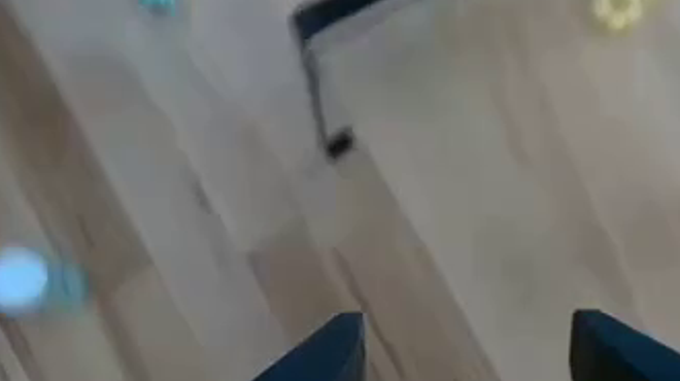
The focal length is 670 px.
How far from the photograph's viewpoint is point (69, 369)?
0.378 m

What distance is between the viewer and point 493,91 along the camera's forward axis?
250 mm

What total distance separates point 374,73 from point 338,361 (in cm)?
18.0

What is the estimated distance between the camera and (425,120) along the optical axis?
9.79 inches

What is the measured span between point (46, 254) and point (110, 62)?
115mm

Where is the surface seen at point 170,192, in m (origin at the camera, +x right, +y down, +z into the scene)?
(-0.095, 0.002, 0.394)

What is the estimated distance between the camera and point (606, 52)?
0.829ft

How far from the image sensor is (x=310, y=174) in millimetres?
395

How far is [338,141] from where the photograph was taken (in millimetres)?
398

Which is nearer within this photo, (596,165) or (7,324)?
(596,165)

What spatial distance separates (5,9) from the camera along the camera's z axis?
414 mm

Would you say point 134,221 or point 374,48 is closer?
point 374,48

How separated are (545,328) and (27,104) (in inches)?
12.53

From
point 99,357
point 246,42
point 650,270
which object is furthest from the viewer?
point 246,42

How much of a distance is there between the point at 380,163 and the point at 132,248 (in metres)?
0.198

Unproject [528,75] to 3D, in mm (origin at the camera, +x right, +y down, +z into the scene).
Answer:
(73, -44, 252)

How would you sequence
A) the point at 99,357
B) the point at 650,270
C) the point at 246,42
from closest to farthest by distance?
the point at 650,270 < the point at 99,357 < the point at 246,42

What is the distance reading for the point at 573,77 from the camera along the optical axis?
0.251 metres

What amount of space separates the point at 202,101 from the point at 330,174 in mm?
85

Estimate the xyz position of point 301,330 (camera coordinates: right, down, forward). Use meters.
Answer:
(-0.021, 0.079, 0.380)

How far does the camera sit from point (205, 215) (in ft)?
1.285

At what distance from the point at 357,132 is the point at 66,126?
223 mm
